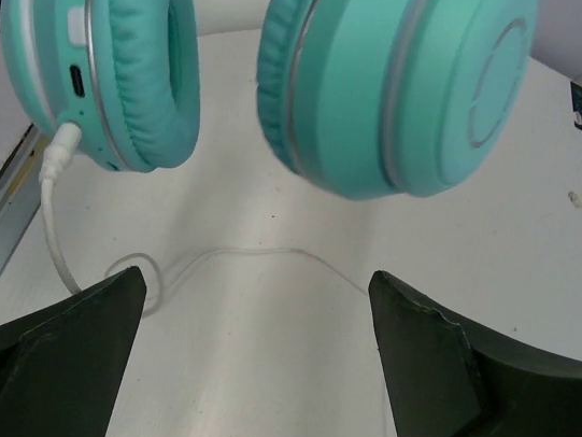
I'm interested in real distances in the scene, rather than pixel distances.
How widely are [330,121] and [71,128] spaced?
3.23 inches

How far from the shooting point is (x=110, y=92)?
4.91 inches

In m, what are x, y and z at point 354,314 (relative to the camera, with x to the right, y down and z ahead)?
(0.065, 0.100, 0.436)

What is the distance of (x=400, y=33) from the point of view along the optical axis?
10.2cm

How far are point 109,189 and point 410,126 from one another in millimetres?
349

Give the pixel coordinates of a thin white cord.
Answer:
[52,231]

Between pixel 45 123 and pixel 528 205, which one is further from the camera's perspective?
pixel 528 205

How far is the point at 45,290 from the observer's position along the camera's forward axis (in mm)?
339

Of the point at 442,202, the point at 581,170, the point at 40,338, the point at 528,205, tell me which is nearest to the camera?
the point at 40,338

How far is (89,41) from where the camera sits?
118 millimetres

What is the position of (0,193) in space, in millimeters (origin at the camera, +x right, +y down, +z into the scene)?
(-256, -22, 358)

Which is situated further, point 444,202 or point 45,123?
point 444,202

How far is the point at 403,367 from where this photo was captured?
114 millimetres

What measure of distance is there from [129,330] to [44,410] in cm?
5.0

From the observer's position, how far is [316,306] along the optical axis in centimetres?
42.4

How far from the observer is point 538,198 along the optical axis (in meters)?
0.618

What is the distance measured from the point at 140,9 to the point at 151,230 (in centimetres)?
29.4

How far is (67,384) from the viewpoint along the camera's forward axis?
0.092 meters
